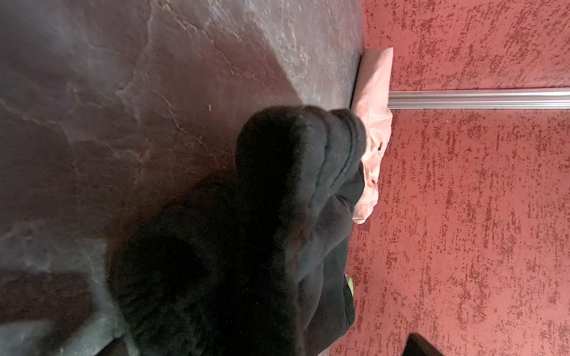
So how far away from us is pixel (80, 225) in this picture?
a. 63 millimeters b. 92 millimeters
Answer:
b
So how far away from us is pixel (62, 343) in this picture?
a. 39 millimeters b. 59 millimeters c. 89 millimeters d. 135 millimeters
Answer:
c
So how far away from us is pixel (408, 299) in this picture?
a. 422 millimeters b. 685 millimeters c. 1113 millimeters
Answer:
b
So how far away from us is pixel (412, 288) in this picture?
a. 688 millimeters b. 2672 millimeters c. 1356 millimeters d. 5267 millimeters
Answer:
a
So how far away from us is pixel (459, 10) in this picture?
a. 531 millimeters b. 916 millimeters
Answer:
a
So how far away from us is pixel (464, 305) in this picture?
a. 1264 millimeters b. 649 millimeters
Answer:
b
